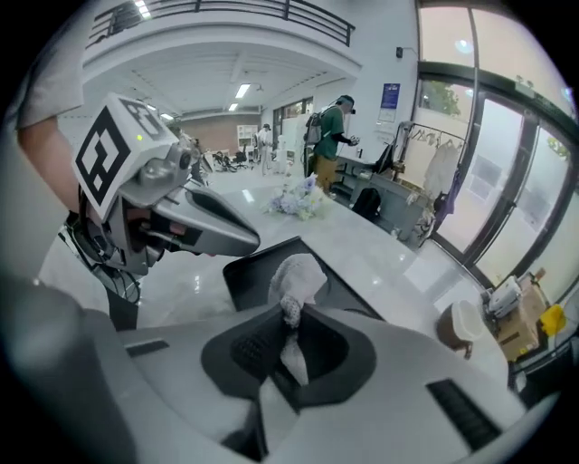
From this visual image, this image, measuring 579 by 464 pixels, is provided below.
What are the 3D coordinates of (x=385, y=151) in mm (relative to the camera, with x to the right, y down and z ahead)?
(1489, -1324, 1707)

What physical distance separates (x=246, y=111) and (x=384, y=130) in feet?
15.416

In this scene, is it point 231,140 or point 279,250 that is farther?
point 231,140

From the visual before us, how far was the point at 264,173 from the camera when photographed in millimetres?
4021

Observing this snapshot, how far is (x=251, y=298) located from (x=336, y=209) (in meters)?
0.456

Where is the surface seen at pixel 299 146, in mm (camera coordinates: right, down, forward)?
(212, -2210, 3031)

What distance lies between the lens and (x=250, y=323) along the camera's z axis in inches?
2.70

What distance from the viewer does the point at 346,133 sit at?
89.13 inches

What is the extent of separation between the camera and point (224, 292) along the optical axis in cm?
23.0

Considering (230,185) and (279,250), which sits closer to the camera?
(279,250)

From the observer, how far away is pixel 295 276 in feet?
0.352

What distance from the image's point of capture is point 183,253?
0.953 feet

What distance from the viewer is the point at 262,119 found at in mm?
4010

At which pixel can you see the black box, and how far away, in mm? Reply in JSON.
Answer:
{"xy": [246, 271], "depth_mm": 187}

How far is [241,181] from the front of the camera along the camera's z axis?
342.7 centimetres

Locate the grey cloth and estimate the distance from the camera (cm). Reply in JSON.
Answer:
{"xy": [296, 277], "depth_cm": 10.7}

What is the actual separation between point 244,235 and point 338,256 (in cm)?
25.3

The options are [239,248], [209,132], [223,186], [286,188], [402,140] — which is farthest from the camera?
[209,132]

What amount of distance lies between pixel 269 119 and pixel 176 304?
5.798 m
